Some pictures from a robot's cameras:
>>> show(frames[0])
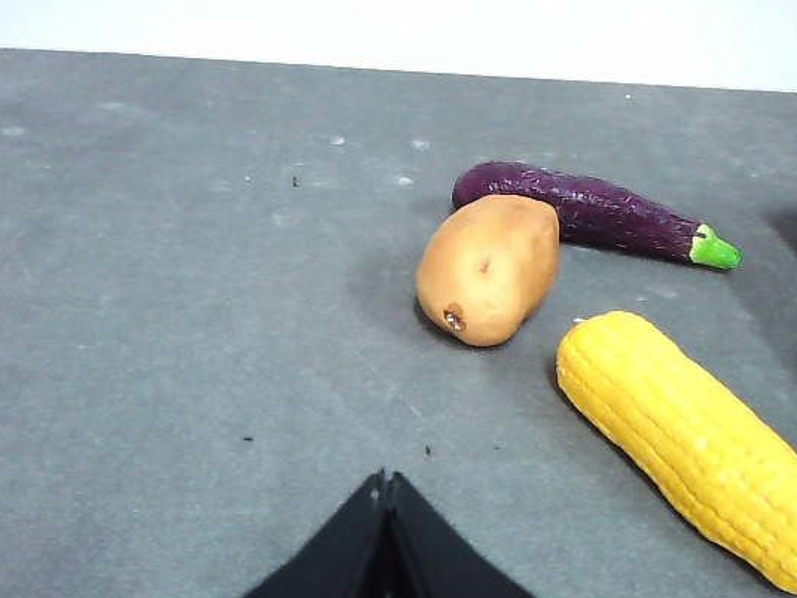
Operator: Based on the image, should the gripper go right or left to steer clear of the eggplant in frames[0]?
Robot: left
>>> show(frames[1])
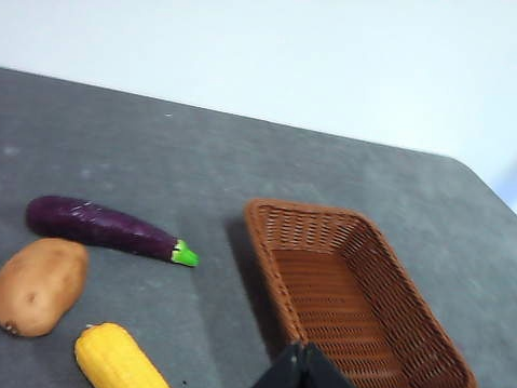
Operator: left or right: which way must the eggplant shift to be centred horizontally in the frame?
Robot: right
